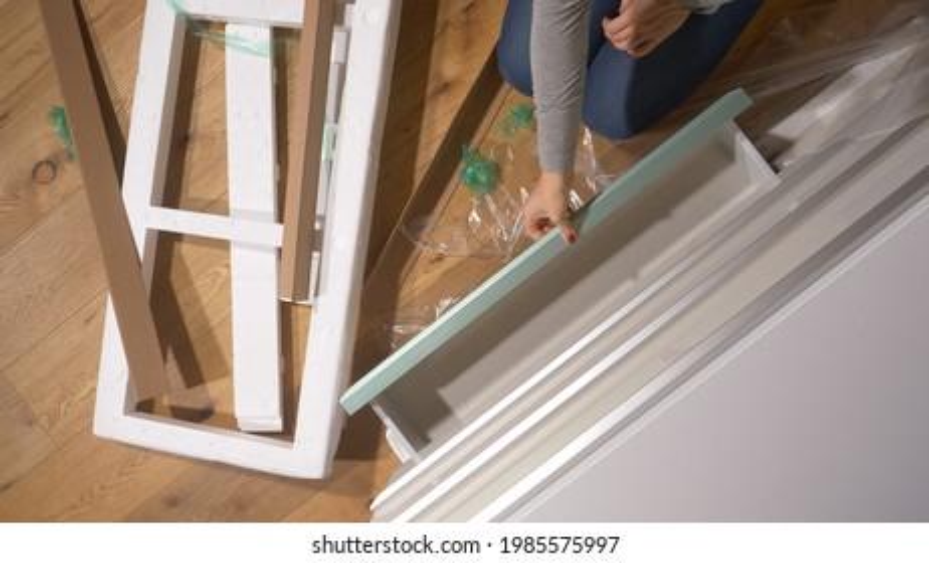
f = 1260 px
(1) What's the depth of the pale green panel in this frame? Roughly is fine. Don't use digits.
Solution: one hundred ninety-seven centimetres
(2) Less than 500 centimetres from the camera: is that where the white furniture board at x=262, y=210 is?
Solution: yes
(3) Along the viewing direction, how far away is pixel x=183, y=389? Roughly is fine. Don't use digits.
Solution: two hundred twenty-five centimetres
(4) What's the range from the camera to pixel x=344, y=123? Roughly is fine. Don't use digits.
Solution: two hundred nine centimetres
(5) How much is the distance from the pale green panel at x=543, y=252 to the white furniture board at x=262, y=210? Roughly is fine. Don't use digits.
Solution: fifty-one centimetres
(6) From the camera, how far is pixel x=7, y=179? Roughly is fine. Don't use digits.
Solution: two hundred twenty-six centimetres
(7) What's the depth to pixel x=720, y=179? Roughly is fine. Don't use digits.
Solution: two hundred fifteen centimetres
